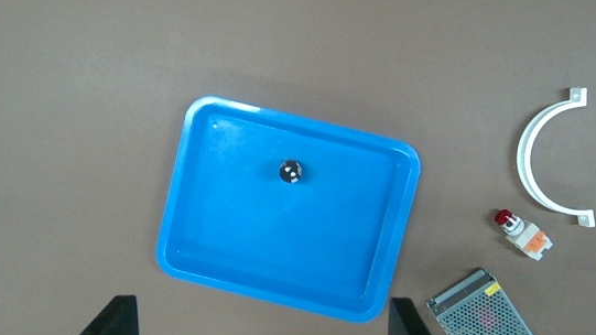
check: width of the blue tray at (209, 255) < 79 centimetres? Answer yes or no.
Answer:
Yes
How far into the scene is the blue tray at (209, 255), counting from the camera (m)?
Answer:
Close to 0.628 metres.
